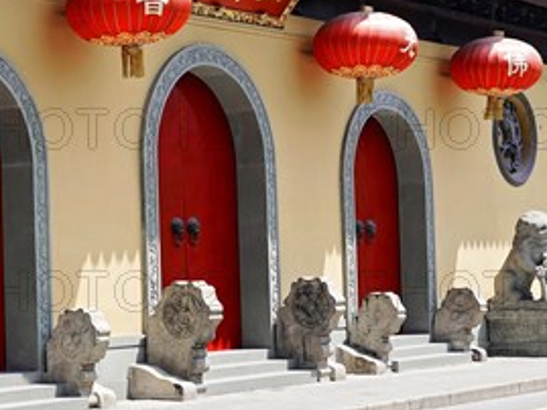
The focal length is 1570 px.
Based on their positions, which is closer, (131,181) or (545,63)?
(131,181)

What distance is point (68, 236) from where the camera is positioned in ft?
46.4

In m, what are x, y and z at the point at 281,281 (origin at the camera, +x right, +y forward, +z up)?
(0.08, 16.66, -0.81)

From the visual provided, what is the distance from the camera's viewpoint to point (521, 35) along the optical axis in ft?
70.9

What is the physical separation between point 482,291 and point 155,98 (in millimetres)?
6773

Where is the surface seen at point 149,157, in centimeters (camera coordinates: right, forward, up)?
(-119, 1502, 46)

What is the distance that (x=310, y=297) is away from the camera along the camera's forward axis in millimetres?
16139

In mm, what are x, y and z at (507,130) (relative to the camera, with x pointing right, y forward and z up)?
(3090, 21123, 986)

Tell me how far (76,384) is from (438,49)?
7946 mm

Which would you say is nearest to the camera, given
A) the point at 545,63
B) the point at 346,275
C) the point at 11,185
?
the point at 11,185

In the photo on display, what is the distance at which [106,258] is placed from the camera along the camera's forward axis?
47.6 feet

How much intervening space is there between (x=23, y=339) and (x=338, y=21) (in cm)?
527

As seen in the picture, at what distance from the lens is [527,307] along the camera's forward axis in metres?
19.6

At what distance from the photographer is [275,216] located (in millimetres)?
16618

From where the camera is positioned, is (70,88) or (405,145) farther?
(405,145)

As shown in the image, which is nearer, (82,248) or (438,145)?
(82,248)

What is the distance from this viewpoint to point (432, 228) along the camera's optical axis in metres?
19.2

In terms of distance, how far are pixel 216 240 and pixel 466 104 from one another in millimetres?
5015

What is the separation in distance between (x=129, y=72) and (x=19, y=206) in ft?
5.31

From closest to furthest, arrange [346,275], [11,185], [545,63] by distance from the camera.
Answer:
[11,185] → [346,275] → [545,63]

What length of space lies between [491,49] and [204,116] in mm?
4481

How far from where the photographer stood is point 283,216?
16.8 meters

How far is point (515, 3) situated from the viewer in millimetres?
20714
